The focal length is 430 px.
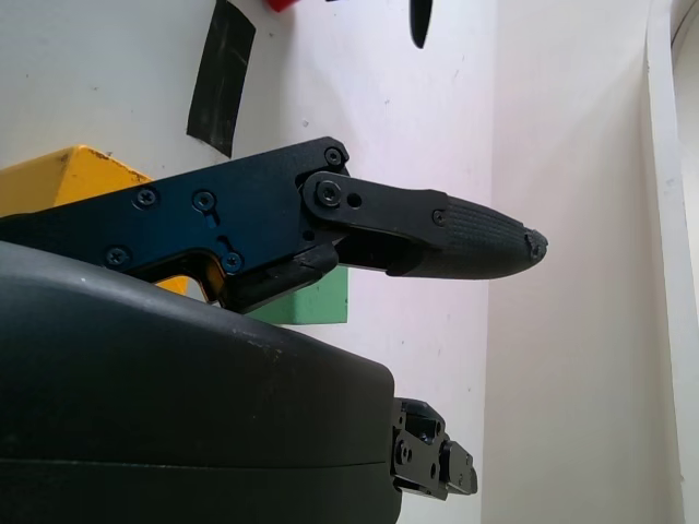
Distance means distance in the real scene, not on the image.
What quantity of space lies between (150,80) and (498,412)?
893mm

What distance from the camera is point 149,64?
0.619 feet

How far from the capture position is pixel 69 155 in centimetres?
11.1

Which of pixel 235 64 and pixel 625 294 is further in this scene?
pixel 625 294

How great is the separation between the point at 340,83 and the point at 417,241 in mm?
272

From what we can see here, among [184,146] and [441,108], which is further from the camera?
[441,108]

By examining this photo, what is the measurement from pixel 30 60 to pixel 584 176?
3.037ft

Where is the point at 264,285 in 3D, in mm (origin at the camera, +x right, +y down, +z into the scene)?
(-18, 4, 83)

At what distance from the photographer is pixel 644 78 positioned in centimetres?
74.0

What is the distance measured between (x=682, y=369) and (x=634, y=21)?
0.67 metres

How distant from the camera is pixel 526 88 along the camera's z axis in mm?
925

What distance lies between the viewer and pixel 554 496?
0.83 meters

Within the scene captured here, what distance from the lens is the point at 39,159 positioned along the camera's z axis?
0.11m

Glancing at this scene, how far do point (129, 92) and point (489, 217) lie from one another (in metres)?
0.16

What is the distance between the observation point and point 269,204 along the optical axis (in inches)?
3.28

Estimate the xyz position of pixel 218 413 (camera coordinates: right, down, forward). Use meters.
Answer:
(-0.020, 0.022, 0.062)

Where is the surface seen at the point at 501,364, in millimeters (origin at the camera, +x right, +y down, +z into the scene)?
(299, 212, 897)

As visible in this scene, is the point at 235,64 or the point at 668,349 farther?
the point at 668,349

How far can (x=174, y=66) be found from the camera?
0.654 ft

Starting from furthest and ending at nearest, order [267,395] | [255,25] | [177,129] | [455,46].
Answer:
[455,46], [255,25], [177,129], [267,395]

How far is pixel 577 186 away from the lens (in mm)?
872

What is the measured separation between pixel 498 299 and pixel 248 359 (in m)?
0.90

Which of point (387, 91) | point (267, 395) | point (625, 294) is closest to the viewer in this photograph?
point (267, 395)
